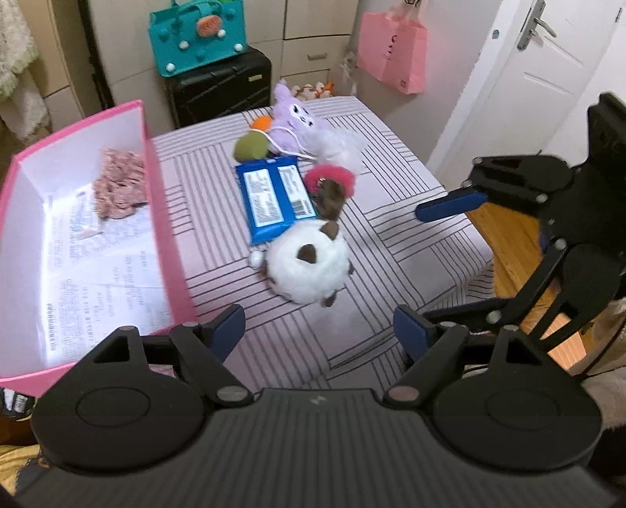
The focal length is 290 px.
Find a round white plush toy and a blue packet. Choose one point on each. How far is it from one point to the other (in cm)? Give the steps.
Round white plush toy: at (307, 262), depth ≈ 23.9 cm
Blue packet: at (274, 193), depth ≈ 33.2 cm
Offset in the image plane ≈ 8.3 cm
Depth offset = 33.2 − 23.9 = 9.3 cm
Straight-line distance = √(offset in the image plane² + depth offset²) = √(8.3² + 9.3²) = 12.5 cm
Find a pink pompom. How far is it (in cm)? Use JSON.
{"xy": [324, 172], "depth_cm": 33.0}
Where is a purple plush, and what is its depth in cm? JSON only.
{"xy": [292, 115], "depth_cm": 36.9}
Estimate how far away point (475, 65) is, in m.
0.65
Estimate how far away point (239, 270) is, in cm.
29.4
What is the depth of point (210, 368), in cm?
6.8
